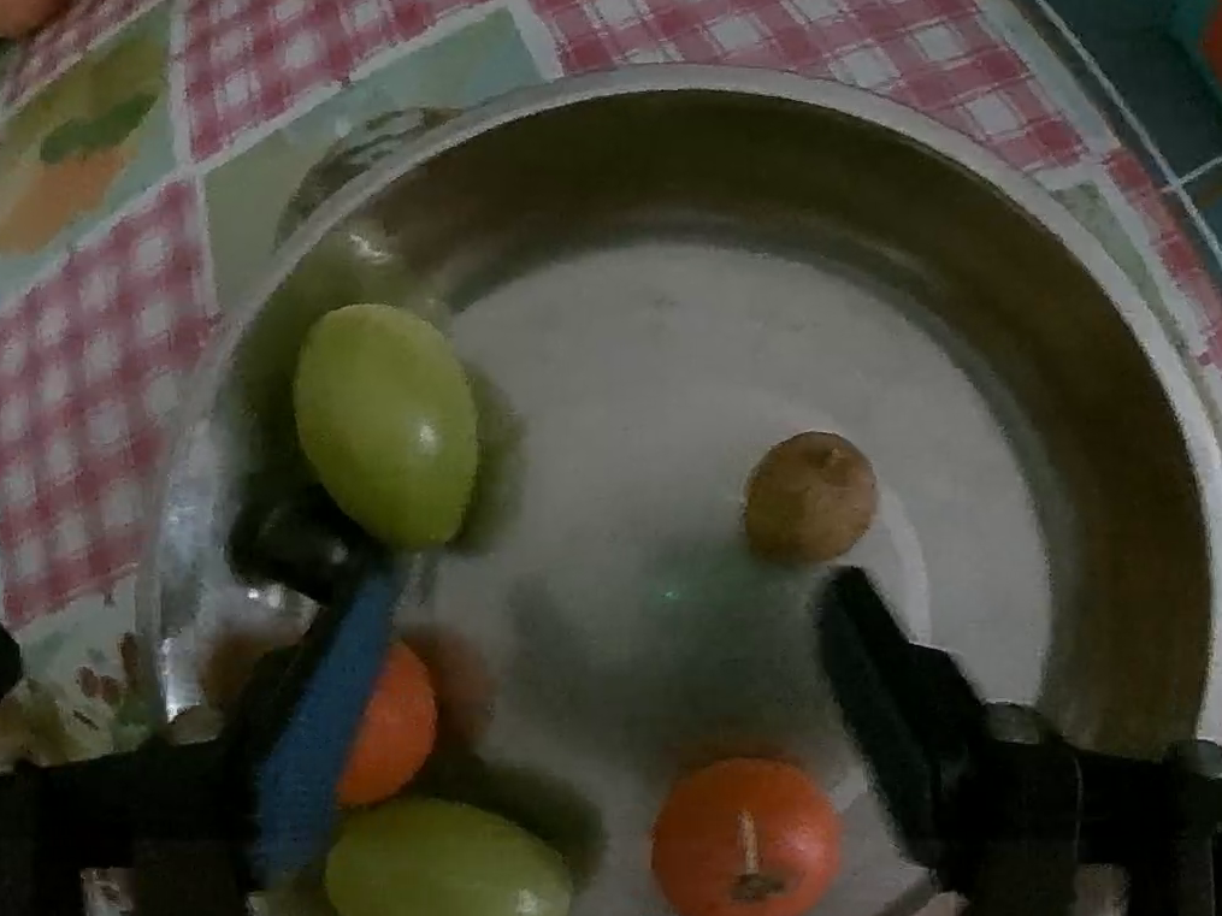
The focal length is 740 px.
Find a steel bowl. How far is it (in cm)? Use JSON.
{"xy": [671, 269], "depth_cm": 17.0}
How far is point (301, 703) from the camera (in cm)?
7.9
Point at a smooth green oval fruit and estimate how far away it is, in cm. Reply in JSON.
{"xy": [436, 882], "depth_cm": 11.4}
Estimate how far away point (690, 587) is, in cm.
15.4
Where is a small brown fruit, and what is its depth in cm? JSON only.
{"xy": [812, 491], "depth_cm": 12.9}
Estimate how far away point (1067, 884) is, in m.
0.045
